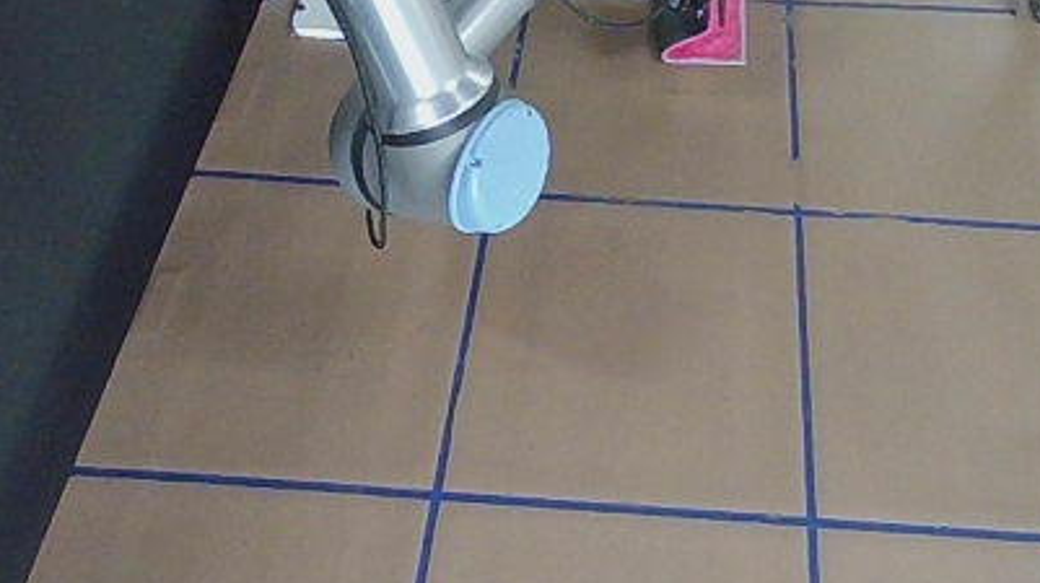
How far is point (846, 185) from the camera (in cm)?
126.1
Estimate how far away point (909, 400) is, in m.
1.08
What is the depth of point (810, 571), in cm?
97.7
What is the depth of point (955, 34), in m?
1.42
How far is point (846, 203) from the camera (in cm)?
124.3
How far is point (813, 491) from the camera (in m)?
1.03
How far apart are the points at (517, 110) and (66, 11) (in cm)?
64.1
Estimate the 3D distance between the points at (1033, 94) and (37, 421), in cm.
135.7
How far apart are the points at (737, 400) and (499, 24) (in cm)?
49.2
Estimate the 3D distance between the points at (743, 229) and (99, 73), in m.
0.82
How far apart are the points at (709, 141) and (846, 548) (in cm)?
56.0
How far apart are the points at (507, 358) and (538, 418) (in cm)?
8.5
